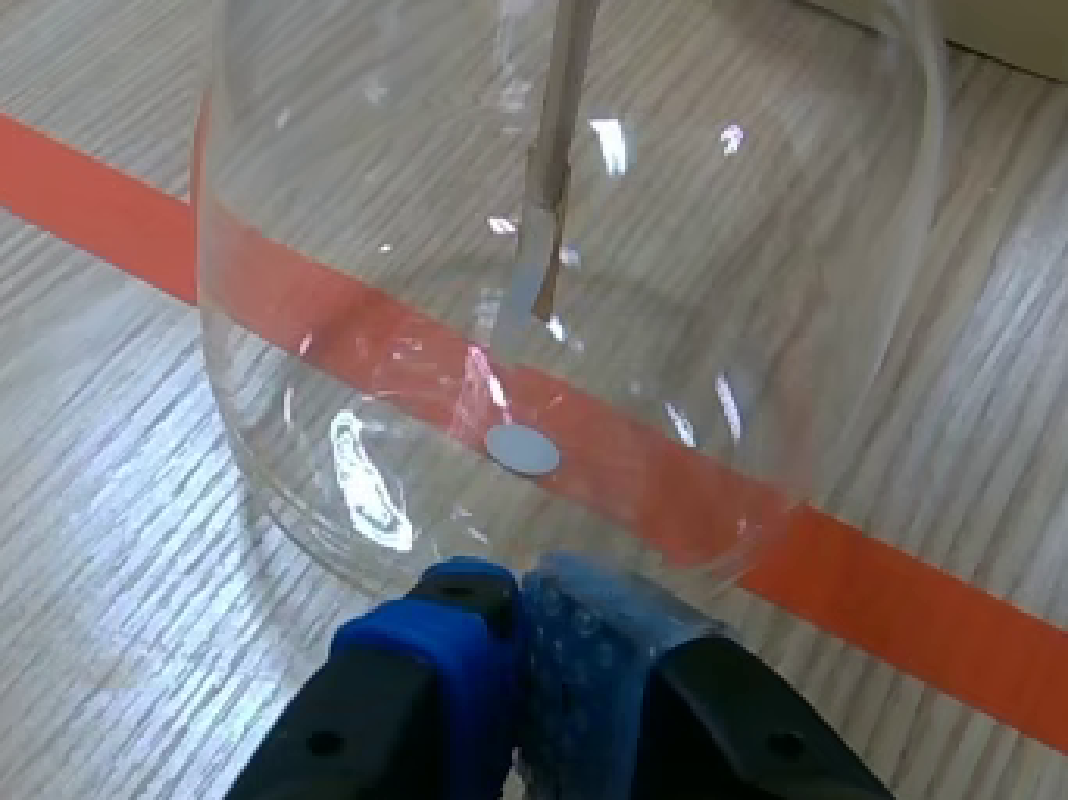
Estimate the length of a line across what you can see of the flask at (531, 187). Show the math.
Actual size ~ 14.3 cm
Edge pixels: (192, 187), (938, 187)
Size in pixels = 938 - 192 = 746 px
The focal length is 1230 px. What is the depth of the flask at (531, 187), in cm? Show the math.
Distance from the camera = focal length * actual size / size in pixels = 1230 * 14.3 / 746 = 23.6 cm
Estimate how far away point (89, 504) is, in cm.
19.1
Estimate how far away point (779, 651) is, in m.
0.182
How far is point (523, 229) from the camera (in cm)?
22.3
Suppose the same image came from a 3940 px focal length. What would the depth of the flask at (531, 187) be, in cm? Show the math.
Distance from the camera = focal length * actual size / size in pixels = 3940 * 14.3 / 746 = 75.5 cm
